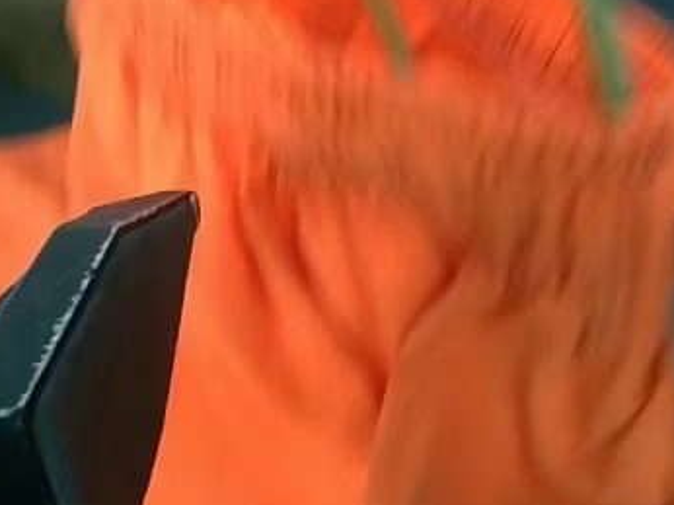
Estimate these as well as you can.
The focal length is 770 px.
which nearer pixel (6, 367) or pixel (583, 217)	pixel (6, 367)
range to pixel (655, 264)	93 mm
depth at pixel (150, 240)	87 mm
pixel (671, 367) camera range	95 mm
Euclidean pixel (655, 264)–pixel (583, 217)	10 mm
